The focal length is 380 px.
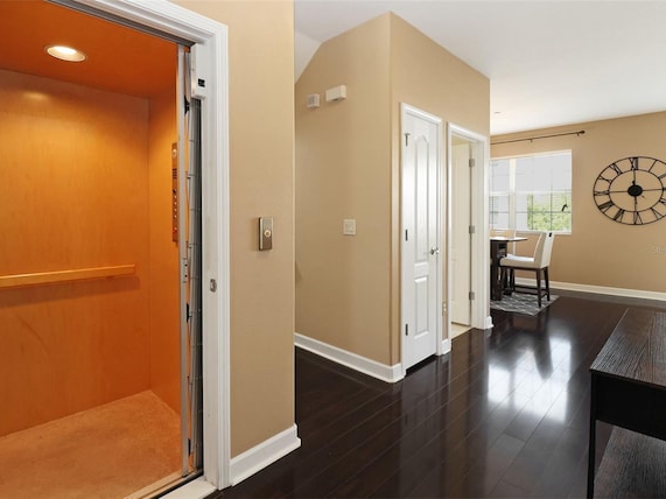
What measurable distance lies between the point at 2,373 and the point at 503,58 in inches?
181

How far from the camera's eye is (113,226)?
2.52 metres

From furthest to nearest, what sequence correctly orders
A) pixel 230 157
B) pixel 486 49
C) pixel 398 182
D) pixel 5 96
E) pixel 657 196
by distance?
pixel 657 196 → pixel 486 49 → pixel 398 182 → pixel 5 96 → pixel 230 157

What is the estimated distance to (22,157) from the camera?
2154mm

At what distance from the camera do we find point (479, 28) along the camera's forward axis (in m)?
3.09

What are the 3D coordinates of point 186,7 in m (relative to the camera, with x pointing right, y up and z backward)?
(-0.59, 0.97, -1.51)

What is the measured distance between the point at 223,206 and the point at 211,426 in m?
0.99

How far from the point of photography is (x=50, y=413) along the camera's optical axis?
7.49ft

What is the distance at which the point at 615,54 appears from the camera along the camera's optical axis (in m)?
3.67

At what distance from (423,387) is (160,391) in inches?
73.4

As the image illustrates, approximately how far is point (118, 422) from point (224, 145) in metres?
1.86

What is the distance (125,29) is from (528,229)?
22.3 feet

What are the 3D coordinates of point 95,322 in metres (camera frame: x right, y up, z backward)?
(-1.58, -0.48, -2.46)

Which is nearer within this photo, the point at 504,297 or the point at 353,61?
the point at 353,61

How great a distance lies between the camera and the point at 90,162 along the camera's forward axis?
2405mm

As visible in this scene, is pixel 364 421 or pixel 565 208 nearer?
pixel 364 421

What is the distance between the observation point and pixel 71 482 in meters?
1.76

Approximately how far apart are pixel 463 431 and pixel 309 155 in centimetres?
247

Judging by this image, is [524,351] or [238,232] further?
[524,351]

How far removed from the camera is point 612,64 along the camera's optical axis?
3.92 m

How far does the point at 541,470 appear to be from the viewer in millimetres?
1864

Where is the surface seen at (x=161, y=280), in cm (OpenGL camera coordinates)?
(-116, -21, -253)

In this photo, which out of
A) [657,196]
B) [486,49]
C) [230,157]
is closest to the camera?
[230,157]
